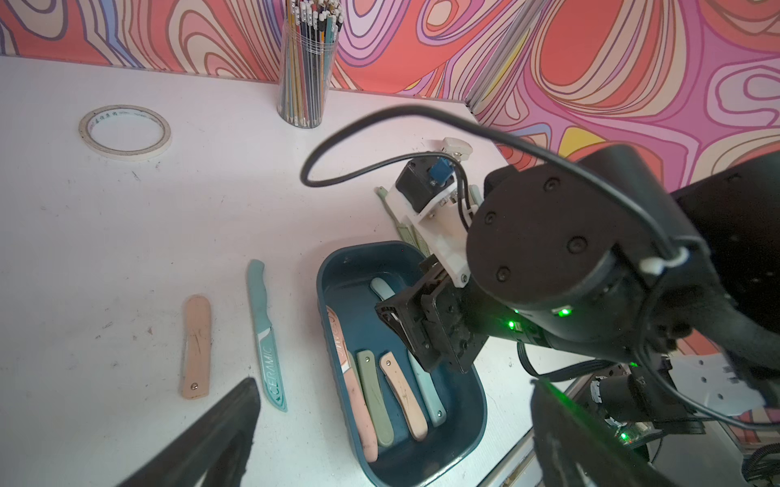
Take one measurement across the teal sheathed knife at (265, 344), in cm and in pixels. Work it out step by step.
Real size ≈ 16.4 cm
Edges: (252, 260), (276, 408)
Size in the image = sqrt((276 - 252)^2 + (408 - 260)^2) = 150 px
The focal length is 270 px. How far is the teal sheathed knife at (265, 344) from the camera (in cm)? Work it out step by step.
Distance from the camera = focal length * real size / size in the image = 270 * 16.4 / 150 = 29.5 cm
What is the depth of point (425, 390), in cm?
34.1
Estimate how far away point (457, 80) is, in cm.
80.4
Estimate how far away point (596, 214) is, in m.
0.101
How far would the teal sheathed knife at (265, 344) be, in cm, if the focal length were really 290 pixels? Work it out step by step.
Distance from the camera = focal length * real size / size in the image = 290 * 16.4 / 150 = 31.7 cm
